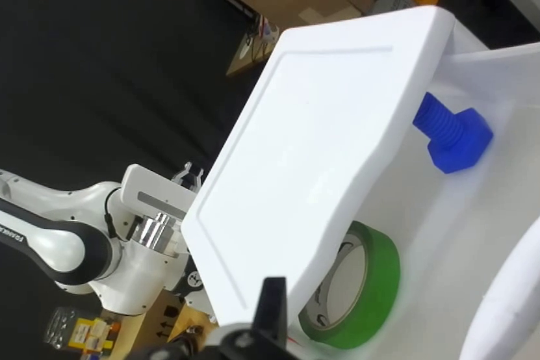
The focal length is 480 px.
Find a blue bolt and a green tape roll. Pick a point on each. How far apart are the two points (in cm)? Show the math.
Blue bolt: at (459, 139), depth: about 33.9 cm
Green tape roll: at (378, 286), depth: about 35.5 cm
Gap across the image: about 12.0 cm
Depth gap = 35.5 - 33.9 = 1.6 cm
Straight-line distance = sqrt(gap across the image^2 + depth gap^2) = sqrt(12.0^2 + 1.6^2) = 12.1 cm
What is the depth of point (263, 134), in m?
0.514
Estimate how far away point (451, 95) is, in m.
0.352
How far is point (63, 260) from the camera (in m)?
0.759
